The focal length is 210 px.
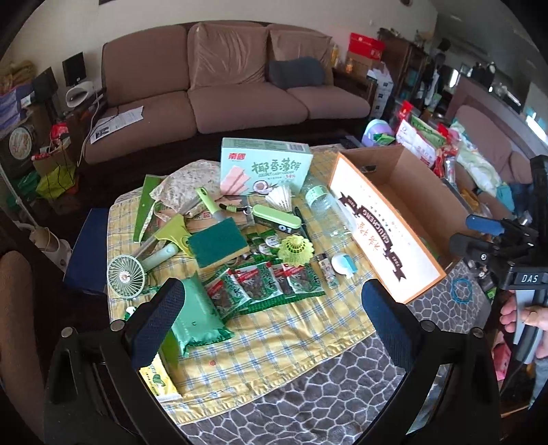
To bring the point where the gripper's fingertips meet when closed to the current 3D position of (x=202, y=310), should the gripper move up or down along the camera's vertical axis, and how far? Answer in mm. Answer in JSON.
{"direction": "down", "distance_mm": 109}

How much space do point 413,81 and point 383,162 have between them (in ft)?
8.528

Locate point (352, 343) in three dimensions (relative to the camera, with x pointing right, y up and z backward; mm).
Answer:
(146, -224, -321)

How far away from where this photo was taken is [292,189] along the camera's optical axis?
1.719 ft

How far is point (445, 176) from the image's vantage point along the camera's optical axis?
1.811 ft

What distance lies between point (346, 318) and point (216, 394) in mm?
269

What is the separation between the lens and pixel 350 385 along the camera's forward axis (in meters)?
0.269

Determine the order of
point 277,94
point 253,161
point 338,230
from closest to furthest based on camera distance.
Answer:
point 253,161 → point 338,230 → point 277,94

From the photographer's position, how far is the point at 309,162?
0.464m

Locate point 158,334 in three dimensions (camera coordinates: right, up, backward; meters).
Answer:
(-0.051, -0.051, -0.075)

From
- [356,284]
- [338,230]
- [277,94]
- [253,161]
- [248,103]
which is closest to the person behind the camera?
[356,284]

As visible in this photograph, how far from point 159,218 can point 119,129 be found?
2.255 feet

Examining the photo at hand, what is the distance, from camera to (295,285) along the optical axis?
0.360 m

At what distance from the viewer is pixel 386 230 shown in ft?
1.195

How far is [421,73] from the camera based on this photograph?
175.0cm

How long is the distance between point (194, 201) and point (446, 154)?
0.825 metres

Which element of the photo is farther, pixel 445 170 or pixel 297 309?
pixel 445 170

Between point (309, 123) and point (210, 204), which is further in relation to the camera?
point (309, 123)

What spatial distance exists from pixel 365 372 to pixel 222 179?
501 mm

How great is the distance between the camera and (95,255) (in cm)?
63.8

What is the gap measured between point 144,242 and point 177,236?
88mm

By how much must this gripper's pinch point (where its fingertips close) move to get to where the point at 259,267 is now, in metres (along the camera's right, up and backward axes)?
(-0.026, -0.053, -0.261)

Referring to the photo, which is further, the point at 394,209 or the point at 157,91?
the point at 157,91

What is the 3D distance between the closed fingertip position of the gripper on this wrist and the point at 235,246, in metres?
0.257

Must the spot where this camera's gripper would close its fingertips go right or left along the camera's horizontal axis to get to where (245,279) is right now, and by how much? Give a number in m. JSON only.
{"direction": "left", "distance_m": 0.049}

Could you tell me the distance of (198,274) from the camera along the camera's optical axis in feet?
1.240

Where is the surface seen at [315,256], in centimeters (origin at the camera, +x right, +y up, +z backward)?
(9.0, -7.6, -43.7)
